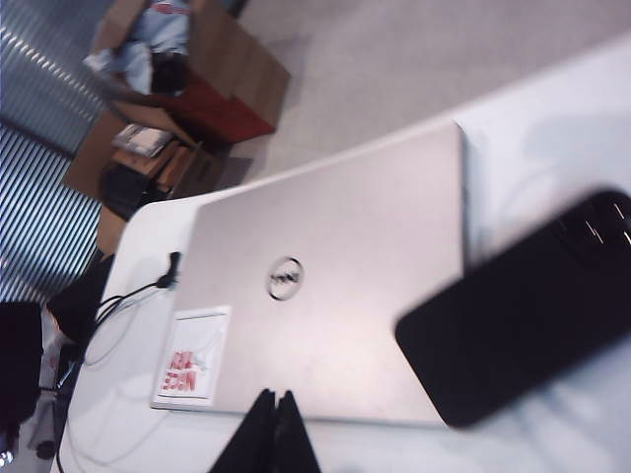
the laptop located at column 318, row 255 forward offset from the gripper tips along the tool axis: 0.257m
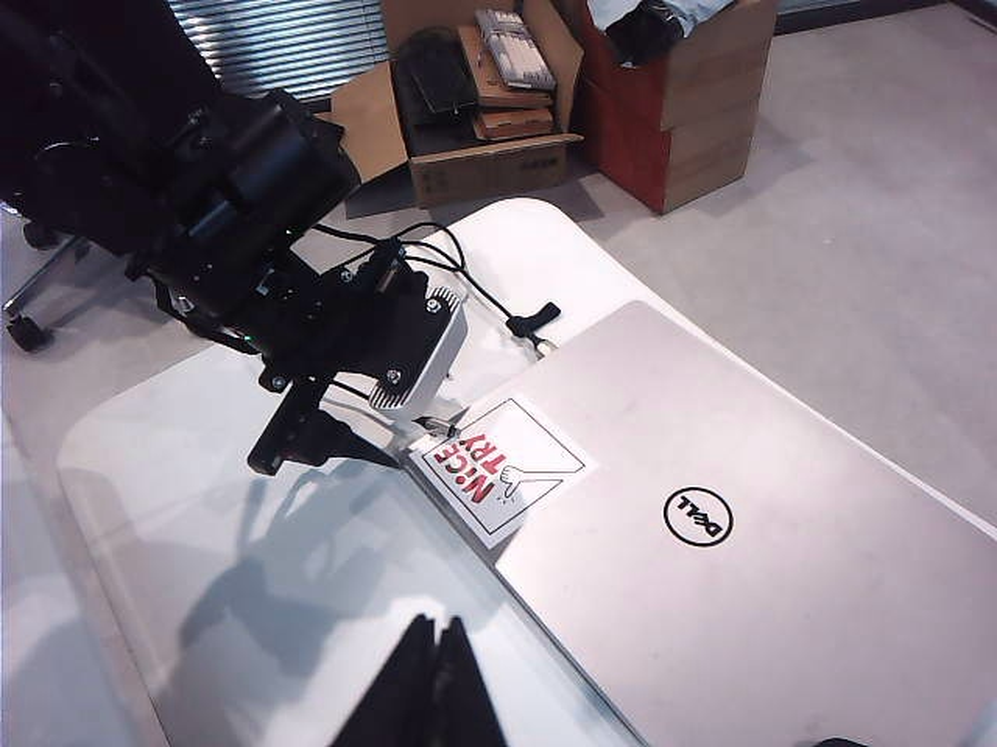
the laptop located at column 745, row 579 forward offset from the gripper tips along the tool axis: 0.219m
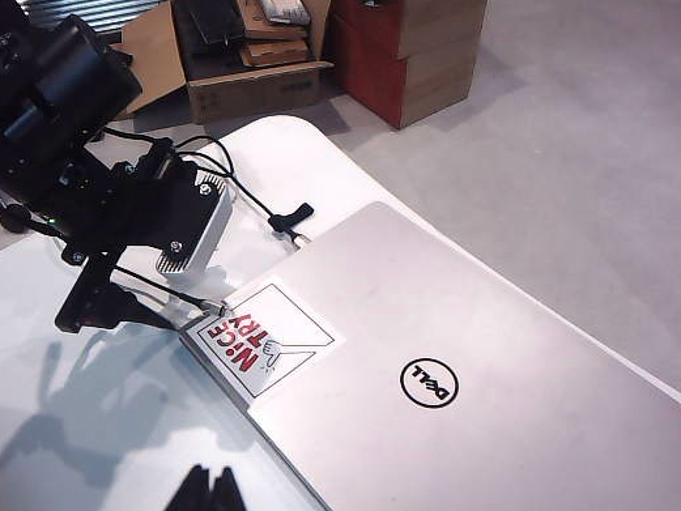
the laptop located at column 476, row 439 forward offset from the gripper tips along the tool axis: 0.217m
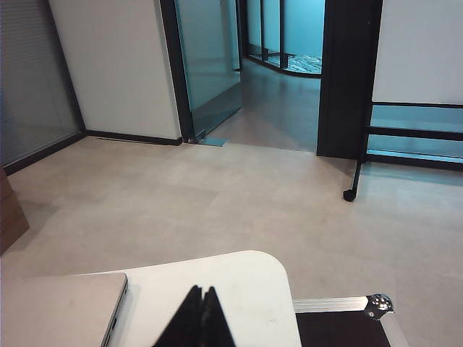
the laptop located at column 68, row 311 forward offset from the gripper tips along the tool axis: 0.163m
